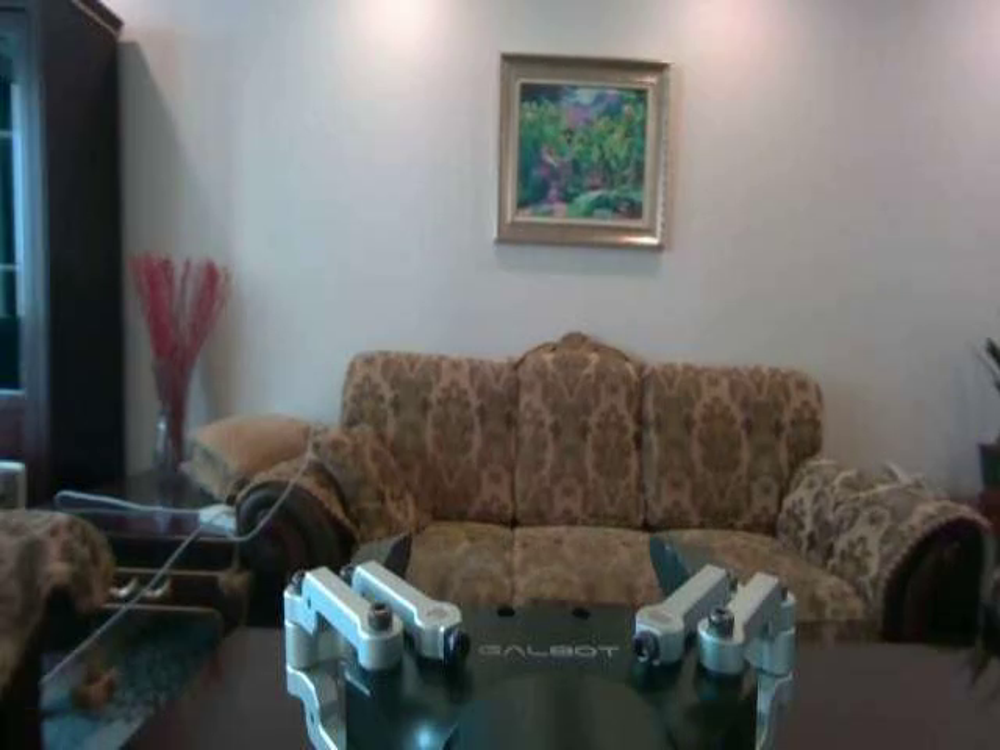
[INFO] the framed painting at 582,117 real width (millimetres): 758
